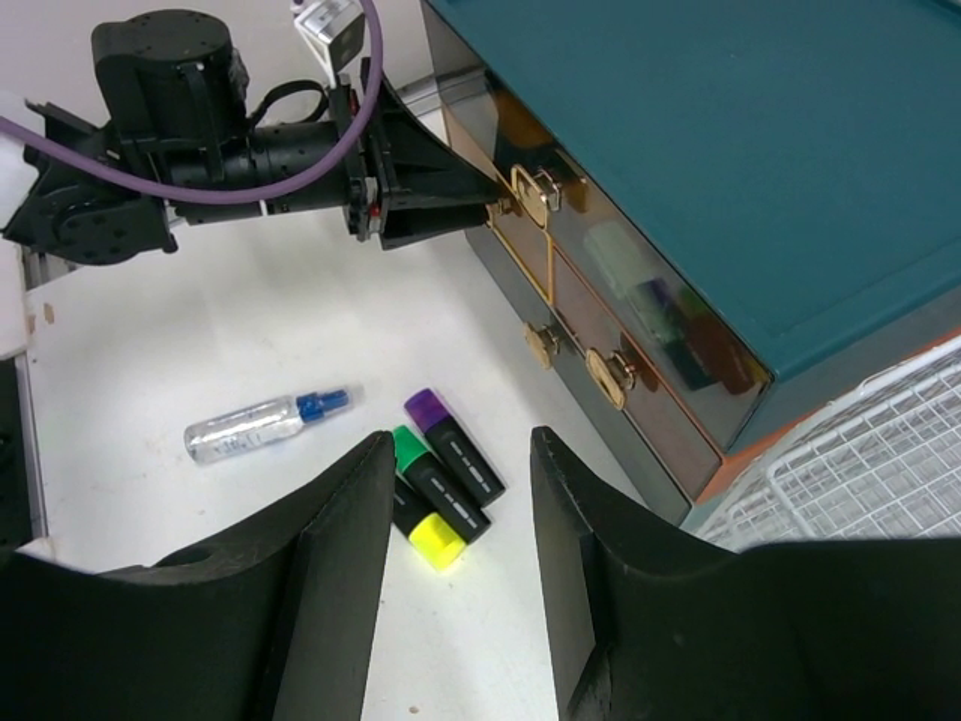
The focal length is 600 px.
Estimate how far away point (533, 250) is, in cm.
39.9
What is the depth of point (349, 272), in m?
0.56
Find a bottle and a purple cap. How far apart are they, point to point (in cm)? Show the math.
Bottle: pixel (231, 434), depth ≈ 46.4 cm
Purple cap: pixel (425, 406), depth ≈ 46.5 cm
Offset in the image plane ≈ 15.4 cm
Depth offset = 46.5 − 46.4 = 0.1 cm
Total distance = √(offset in the image plane² + depth offset²) = √(15.4² + 0.1²) = 15.4 cm
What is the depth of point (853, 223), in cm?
24.3
